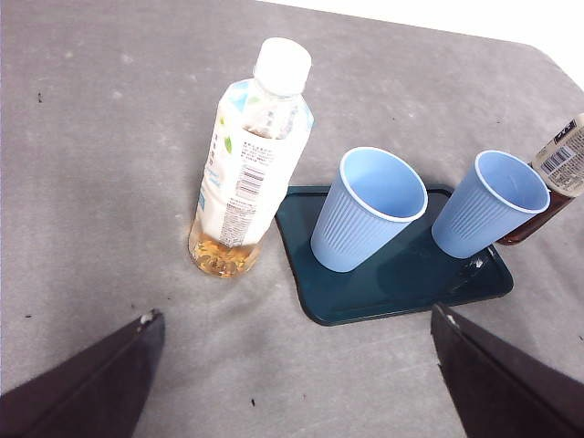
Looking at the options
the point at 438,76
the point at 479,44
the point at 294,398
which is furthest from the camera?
the point at 479,44

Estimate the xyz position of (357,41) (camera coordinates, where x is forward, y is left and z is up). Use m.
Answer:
(0.726, -0.102, 0.312)

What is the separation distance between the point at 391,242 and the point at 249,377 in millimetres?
219

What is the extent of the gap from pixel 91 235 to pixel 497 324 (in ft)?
1.356

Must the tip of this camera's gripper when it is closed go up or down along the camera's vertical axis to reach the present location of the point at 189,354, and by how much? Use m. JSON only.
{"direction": "down", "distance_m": 0.076}

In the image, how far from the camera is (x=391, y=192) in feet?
1.299

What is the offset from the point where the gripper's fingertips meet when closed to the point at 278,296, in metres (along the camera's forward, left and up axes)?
(0.259, 0.020, -0.041)

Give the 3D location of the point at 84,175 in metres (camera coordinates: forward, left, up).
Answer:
(0.391, 0.201, 0.042)

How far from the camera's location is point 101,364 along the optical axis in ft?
0.295

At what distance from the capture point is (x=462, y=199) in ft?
1.423

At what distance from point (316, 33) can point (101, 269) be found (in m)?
0.535

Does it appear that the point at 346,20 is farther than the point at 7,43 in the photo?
Yes

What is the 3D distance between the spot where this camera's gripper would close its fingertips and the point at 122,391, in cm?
5.0

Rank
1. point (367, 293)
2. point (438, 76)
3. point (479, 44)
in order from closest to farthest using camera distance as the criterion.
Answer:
point (367, 293) → point (438, 76) → point (479, 44)

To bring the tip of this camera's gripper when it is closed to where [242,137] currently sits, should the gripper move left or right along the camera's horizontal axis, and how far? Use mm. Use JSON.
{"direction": "left", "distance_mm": 35}

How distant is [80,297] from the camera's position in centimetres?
32.7

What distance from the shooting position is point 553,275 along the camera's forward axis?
0.527m

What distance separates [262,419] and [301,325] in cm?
8.5

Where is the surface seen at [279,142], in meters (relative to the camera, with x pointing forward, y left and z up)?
(0.253, 0.012, 0.047)

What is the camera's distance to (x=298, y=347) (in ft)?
1.178

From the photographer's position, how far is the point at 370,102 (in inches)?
24.71

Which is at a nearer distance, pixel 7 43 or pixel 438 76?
pixel 7 43

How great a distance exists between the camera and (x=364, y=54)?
0.708 m

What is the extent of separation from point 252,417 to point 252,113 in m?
0.223

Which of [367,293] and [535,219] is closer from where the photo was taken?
[367,293]

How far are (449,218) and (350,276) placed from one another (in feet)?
0.441

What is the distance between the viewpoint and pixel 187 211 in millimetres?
405
